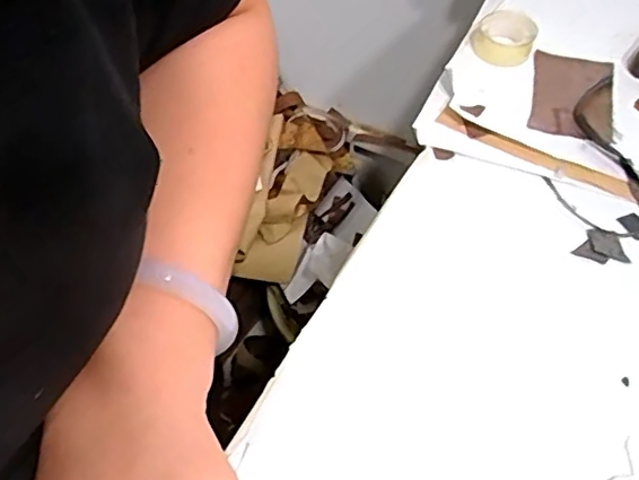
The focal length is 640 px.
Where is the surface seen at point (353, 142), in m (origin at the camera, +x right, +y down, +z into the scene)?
(0.048, -0.140, 0.935)

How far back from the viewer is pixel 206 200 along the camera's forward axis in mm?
317

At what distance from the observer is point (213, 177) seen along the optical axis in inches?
12.94

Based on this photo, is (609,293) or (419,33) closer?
(609,293)

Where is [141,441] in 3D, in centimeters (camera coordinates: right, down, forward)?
(-7.1, 8.0, 24.7)

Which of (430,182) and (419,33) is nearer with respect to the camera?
(430,182)

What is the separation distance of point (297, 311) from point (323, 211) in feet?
0.489

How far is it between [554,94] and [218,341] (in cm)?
30.1

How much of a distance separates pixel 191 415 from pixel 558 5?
48.8cm

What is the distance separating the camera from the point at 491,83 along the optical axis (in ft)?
1.544

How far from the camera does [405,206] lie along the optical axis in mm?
414

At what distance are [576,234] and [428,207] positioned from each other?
3.36 inches

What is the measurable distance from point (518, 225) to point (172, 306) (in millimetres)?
225

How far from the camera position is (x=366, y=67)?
0.878 m

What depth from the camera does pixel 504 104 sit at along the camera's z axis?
455 millimetres

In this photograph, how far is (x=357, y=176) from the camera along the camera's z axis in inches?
37.95

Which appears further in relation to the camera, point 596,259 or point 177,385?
point 596,259

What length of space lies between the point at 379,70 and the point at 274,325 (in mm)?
372

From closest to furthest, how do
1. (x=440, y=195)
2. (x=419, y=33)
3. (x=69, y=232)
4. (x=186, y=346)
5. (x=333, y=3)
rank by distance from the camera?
1. (x=69, y=232)
2. (x=186, y=346)
3. (x=440, y=195)
4. (x=419, y=33)
5. (x=333, y=3)

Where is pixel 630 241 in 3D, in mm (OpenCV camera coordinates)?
(175, 1, 384)

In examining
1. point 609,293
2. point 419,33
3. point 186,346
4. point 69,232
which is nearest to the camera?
point 69,232

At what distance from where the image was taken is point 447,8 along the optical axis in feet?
2.332

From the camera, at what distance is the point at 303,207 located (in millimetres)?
869
